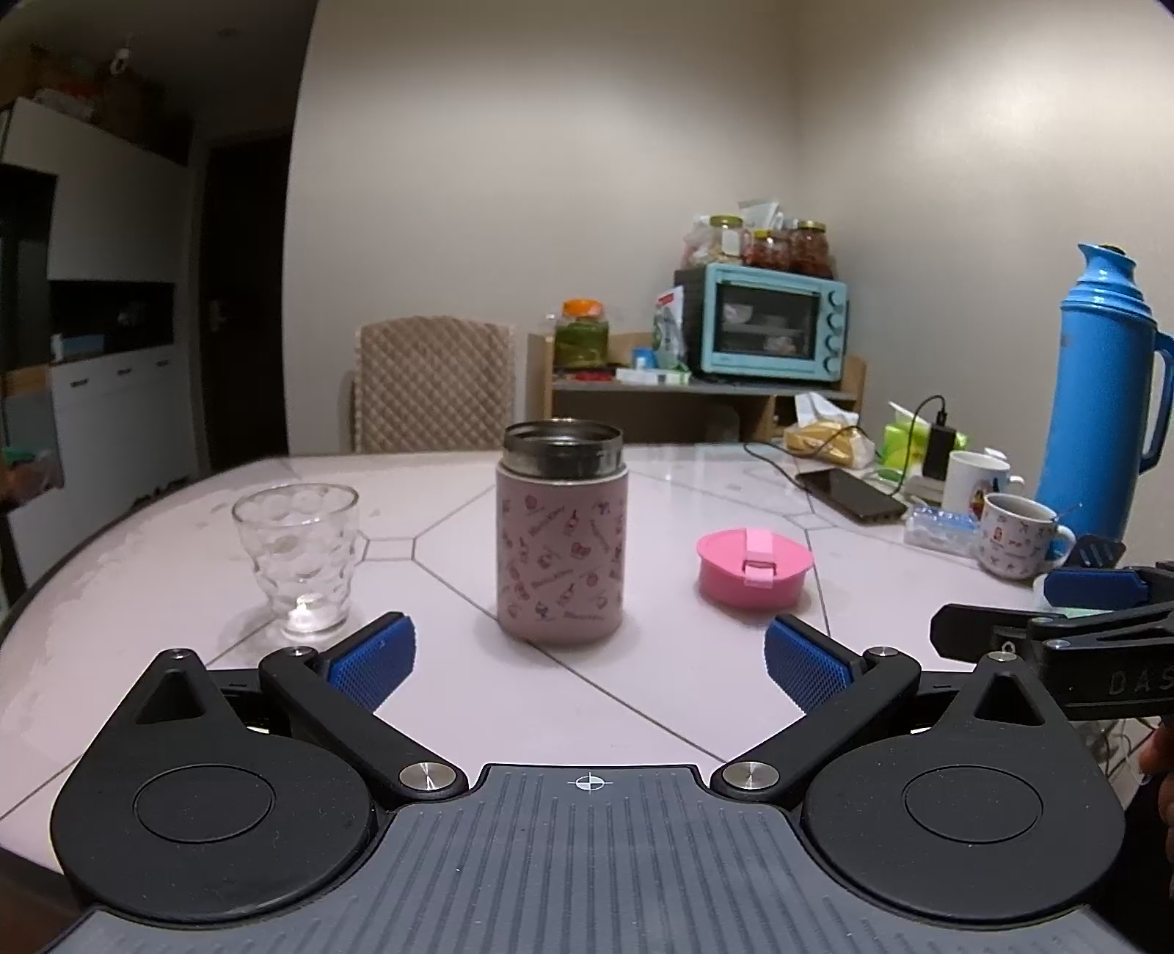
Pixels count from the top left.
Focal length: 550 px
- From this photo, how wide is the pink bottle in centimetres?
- 7.8cm
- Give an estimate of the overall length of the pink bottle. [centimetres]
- 14.2cm
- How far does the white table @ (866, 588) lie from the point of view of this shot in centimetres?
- 40.9cm
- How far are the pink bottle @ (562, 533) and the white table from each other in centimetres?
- 27.1cm
